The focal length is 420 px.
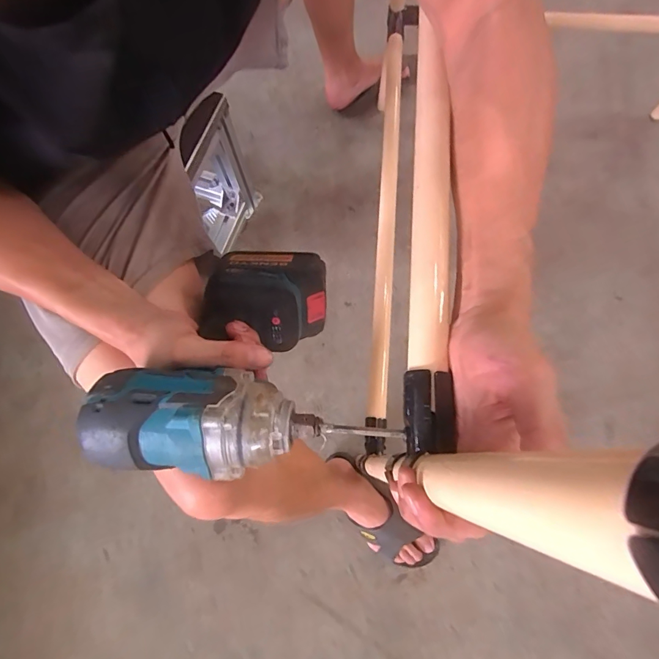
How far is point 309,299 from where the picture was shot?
1.359 ft

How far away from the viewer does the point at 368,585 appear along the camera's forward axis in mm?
743

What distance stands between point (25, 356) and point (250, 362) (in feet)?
2.698

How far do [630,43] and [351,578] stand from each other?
136.4cm

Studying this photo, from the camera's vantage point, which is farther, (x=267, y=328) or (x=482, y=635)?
(x=482, y=635)

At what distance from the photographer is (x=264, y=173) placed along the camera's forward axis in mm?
987

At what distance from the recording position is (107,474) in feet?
2.627

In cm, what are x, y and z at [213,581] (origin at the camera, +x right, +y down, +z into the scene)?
(-20.8, 44.8, 75.5)

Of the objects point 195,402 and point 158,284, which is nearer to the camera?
point 195,402

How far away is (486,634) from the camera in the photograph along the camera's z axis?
2.322ft

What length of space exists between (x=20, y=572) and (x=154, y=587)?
0.245 meters

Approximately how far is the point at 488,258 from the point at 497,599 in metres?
0.706

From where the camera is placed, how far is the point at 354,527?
78.3 centimetres

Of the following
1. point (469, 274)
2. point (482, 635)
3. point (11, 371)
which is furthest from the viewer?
point (11, 371)

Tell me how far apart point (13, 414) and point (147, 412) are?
2.597ft

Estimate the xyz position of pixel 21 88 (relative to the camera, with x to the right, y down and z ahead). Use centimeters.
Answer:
(-17.8, -14.0, 24.5)

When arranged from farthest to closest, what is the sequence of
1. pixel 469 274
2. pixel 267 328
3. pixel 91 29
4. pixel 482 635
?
1. pixel 482 635
2. pixel 267 328
3. pixel 469 274
4. pixel 91 29

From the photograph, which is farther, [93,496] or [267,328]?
[93,496]

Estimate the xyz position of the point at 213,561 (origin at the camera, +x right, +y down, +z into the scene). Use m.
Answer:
(-0.210, 0.419, 0.765)

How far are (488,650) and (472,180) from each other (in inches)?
30.29

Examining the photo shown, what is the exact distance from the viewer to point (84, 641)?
738 millimetres

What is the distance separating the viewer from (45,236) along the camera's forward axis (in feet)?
1.152

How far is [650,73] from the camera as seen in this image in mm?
1018
